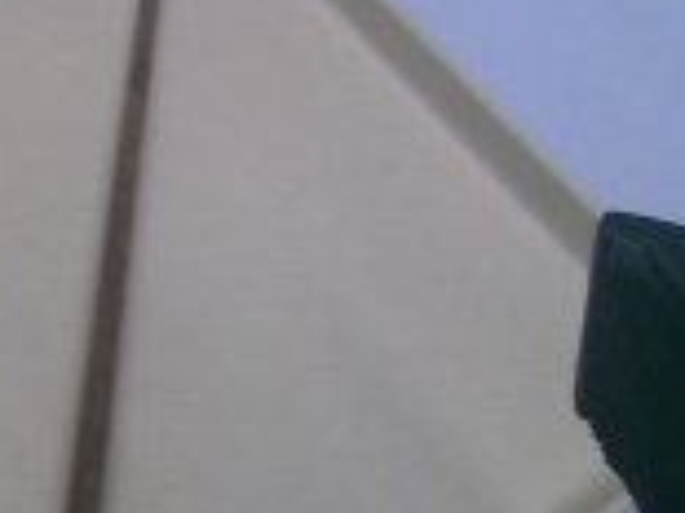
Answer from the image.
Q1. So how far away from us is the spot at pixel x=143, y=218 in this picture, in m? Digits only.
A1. 0.23

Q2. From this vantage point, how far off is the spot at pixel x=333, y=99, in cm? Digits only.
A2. 28

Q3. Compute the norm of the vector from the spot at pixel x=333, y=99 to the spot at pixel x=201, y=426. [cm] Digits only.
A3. 11

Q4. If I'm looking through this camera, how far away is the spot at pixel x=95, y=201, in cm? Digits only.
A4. 23

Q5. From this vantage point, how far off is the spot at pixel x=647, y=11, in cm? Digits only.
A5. 34

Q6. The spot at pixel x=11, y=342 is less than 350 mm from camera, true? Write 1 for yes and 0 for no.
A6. 1

